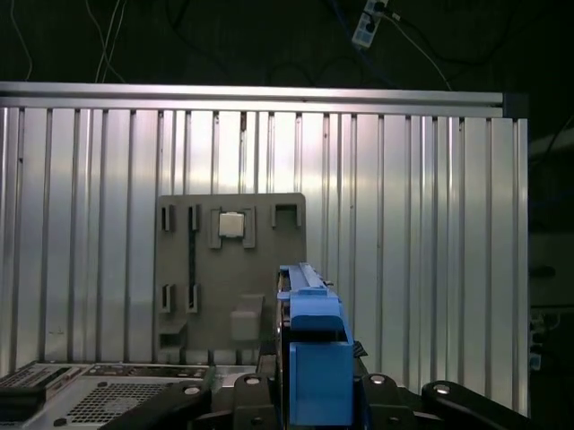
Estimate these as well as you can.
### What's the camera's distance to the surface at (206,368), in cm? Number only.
48.1

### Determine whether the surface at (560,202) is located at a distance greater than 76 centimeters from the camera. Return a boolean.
true

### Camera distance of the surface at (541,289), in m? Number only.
0.957

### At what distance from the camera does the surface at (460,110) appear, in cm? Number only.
51.3

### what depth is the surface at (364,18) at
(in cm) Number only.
134.5

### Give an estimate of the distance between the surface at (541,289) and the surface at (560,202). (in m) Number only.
0.527

